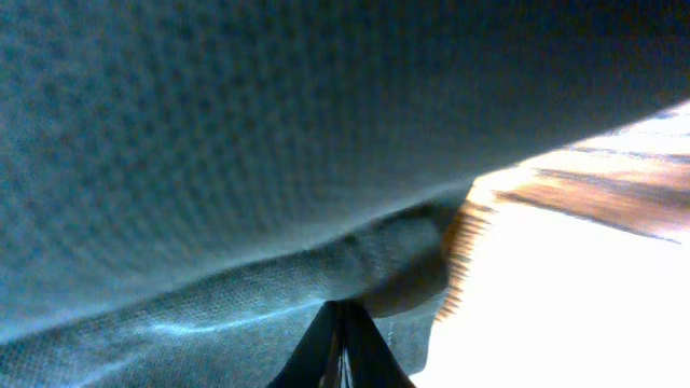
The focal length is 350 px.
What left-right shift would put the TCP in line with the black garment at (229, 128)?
Left: 23 mm

